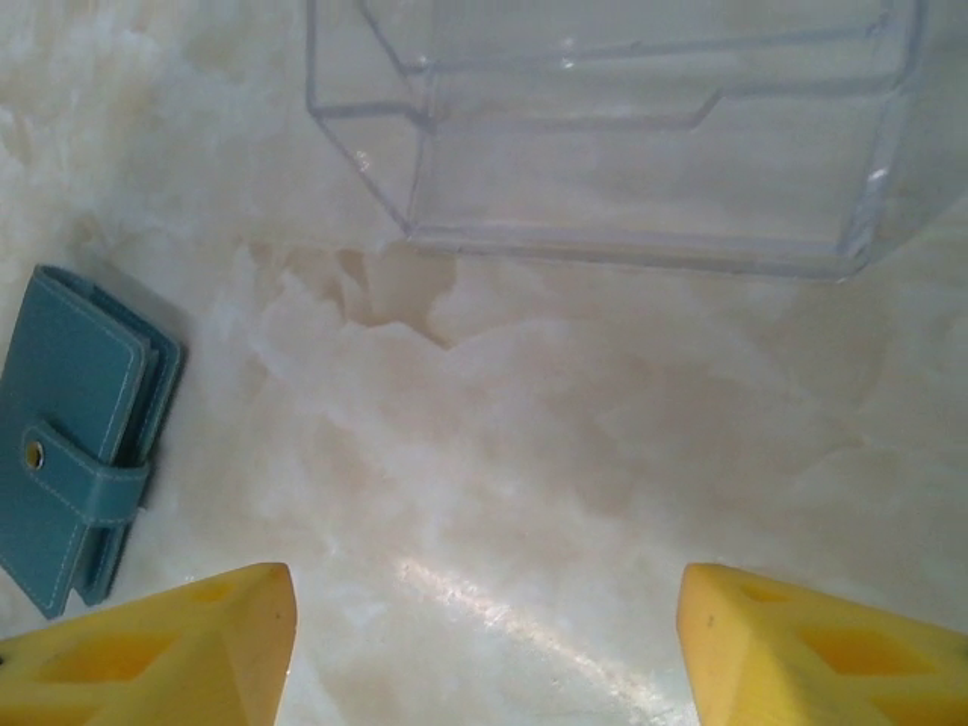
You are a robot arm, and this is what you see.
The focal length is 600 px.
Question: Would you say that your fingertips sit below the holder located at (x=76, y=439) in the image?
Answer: Yes.

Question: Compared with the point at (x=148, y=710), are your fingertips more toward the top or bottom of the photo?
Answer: Top.

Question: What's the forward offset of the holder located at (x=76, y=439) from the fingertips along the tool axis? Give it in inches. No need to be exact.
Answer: ~4 inches.

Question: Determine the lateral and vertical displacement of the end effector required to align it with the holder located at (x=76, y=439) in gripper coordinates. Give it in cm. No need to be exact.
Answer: Left: 14 centimeters and down: 3 centimeters.

